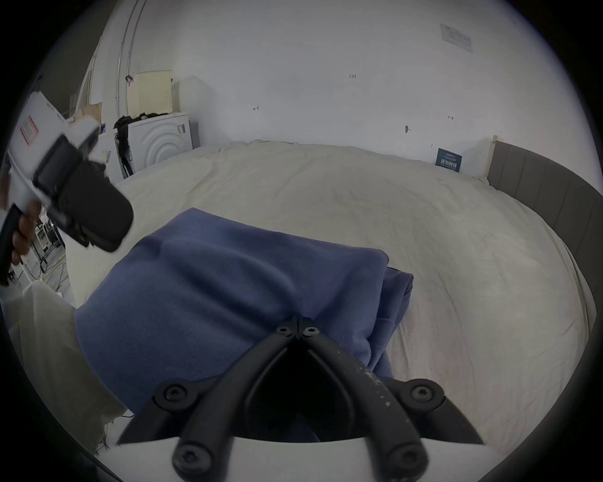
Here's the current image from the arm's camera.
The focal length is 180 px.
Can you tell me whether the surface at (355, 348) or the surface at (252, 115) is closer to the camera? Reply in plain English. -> The closer one is the surface at (355, 348).
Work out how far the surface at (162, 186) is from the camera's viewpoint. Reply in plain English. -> It's 379 mm away.
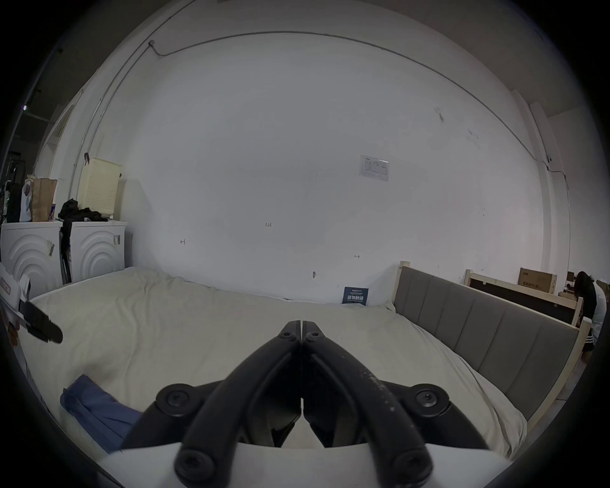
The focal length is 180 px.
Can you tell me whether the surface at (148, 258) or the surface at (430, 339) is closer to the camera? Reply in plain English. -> The closer one is the surface at (430, 339).
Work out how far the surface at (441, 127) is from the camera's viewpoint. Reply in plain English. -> It's 1130 mm away.
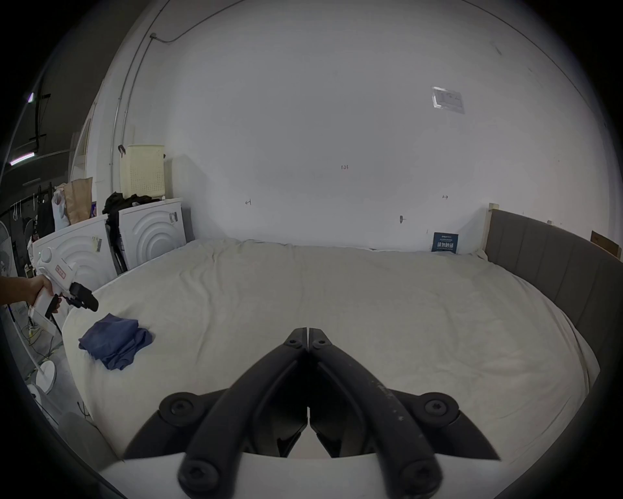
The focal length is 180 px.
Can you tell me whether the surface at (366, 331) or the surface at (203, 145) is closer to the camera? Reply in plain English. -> The closer one is the surface at (366, 331).
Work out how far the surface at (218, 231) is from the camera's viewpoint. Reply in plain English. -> It's 1307 mm away.
